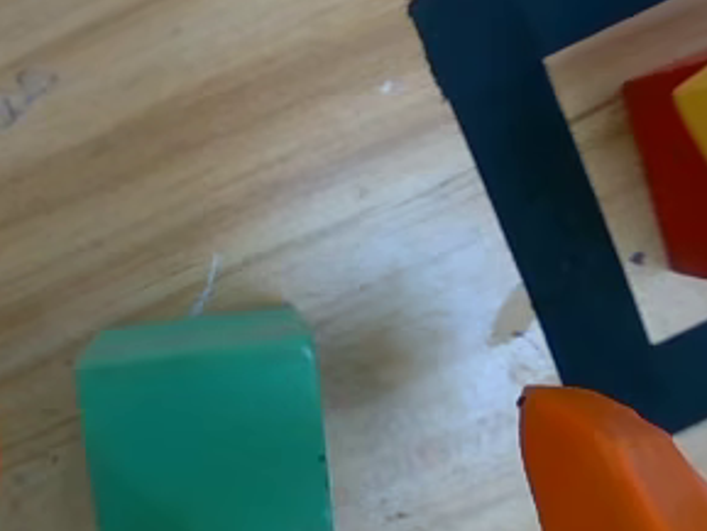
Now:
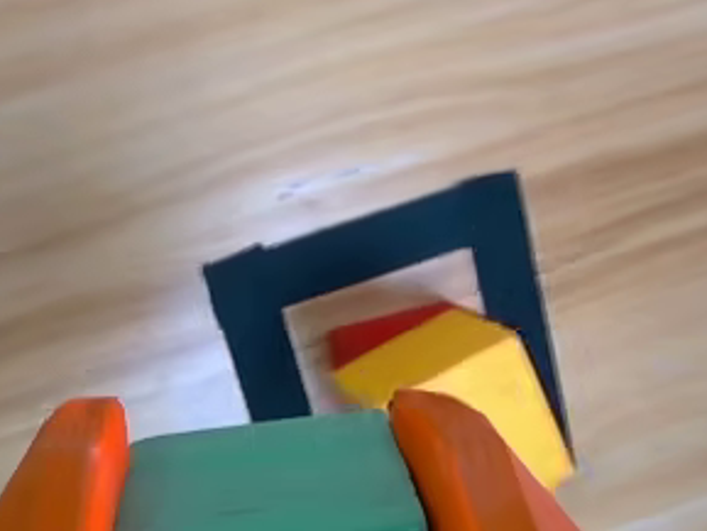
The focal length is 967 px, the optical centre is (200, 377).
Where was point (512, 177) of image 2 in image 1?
out of view
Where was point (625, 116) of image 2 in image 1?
out of view
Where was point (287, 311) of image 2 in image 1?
[551, 63]
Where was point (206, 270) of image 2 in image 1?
[415, 9]
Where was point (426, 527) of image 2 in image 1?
on the gripper
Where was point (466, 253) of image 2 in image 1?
out of view
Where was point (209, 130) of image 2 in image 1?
out of view
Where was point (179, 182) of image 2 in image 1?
out of view
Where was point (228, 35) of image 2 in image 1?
out of view
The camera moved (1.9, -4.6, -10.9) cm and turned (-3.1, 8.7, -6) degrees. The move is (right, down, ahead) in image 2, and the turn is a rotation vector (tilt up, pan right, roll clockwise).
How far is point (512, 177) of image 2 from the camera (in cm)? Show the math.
Match in image 1: out of view, so can't triangulate
Estimated depth ≈ 29.9 cm
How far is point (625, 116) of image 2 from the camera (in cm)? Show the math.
Match in image 1: out of view, so can't triangulate
Estimated depth ≈ 29.9 cm
